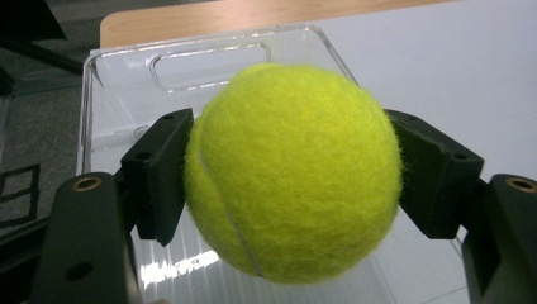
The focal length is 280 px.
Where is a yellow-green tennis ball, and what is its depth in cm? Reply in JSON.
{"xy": [293, 167], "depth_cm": 7.2}
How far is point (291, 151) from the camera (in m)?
0.072
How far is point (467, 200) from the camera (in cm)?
7.7
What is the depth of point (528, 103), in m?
0.278
